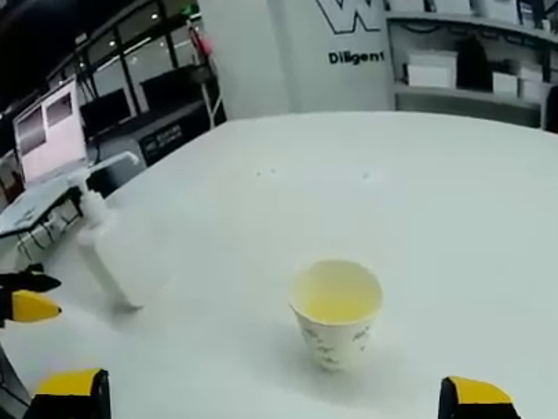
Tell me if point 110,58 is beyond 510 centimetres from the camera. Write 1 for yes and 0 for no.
0
